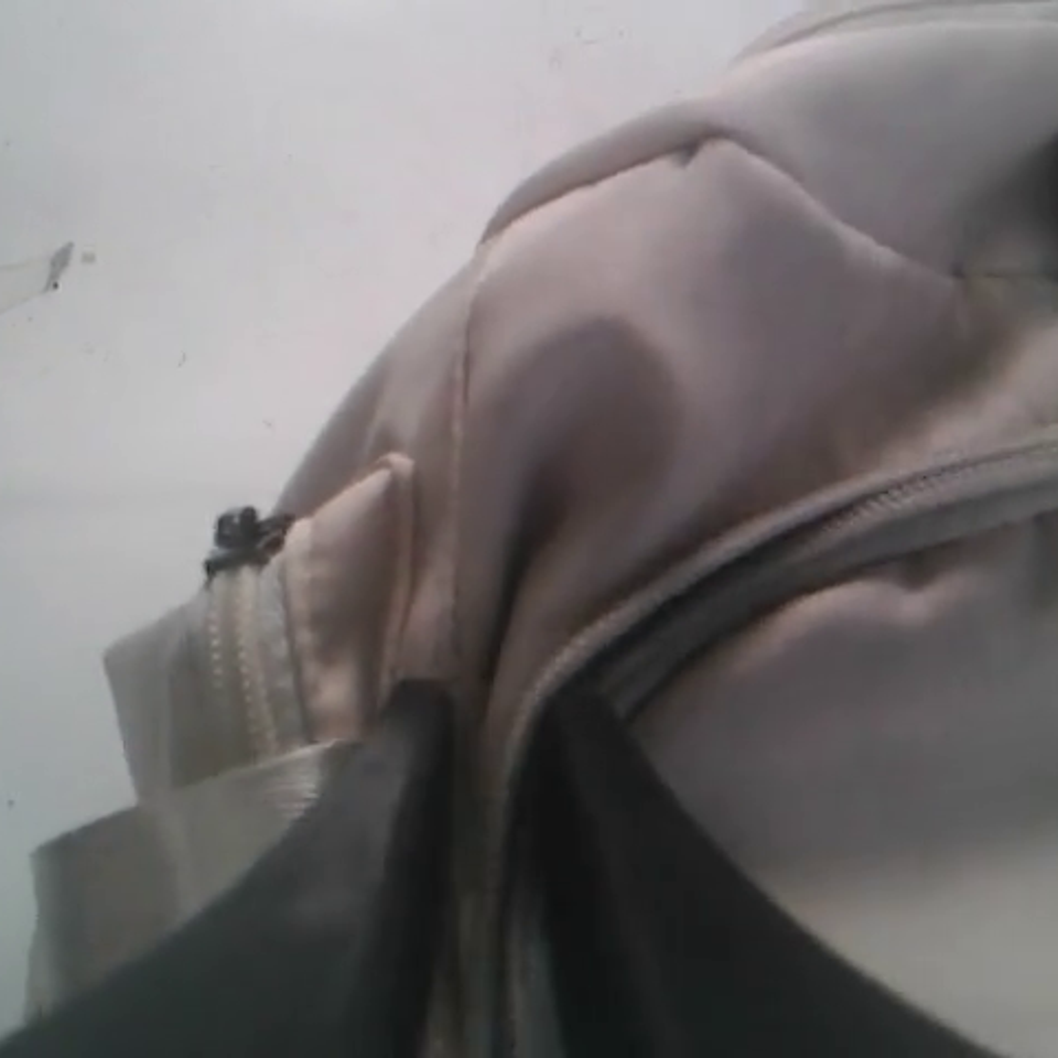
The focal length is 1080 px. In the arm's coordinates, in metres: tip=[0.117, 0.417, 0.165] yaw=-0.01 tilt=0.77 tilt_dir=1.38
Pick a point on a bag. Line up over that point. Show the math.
Bag: pixel (787, 331)
Going straight down, the gripper lands at: (366, 854)
Offset right in the picture ≈ 0.034 m
Offset up in the picture ≈ 0.053 m
Picture right, in the arm's axes = (cos(yaw), sin(yaw)) = (cos(-0.01), sin(-0.01)) = (1.000, -0.010)
Picture up, in the arm's axes = (-sin(yaw), cos(yaw)) = (0.010, 1.000)
Move = offset right * picture right + offset up * picture up = 0.034 * (1.000, -0.010) + 0.053 * (0.010, 1.000) = (0.035, 0.053) m
Target = tip + move = (0.117, 0.417) + (0.035, 0.053) = (0.152, 0.470) m
Distance to move = sqrt(0.035^2 + 0.053^2) = 0.064 m
Lined up to begin with (within 0.02 m)? 0.064 >= 0.02, so no
